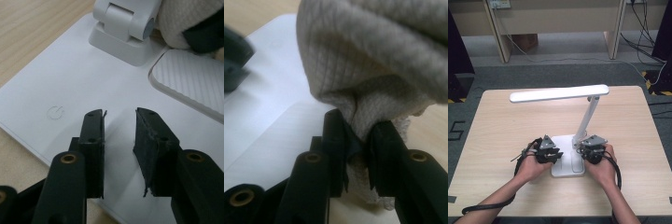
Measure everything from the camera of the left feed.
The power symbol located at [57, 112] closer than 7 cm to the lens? no
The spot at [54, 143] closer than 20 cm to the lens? yes
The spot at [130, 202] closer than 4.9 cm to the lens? no
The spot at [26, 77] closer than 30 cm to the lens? yes
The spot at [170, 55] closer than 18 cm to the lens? yes
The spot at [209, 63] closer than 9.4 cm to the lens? no
